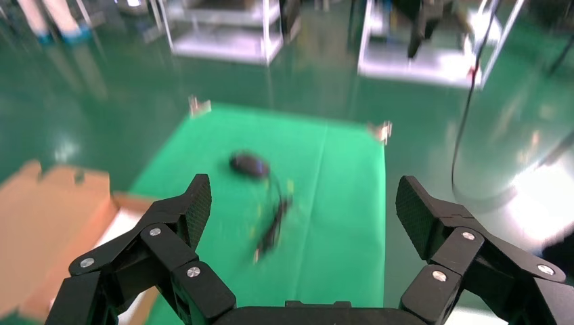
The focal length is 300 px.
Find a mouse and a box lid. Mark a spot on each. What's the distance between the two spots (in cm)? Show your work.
Mouse: pixel (249, 164), depth ≈ 68.9 cm
Box lid: pixel (47, 210), depth ≈ 60.8 cm
Offset across the image ≈ 42.2 cm
Depth offset = 68.9 − 60.8 = 8.1 cm
Straight-line distance = √(offset across the image² + depth offset²) = √(42.2² + 8.1²) = 43.0 cm
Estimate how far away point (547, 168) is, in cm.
179.9
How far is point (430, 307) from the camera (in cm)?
7.4
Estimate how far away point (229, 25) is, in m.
3.365
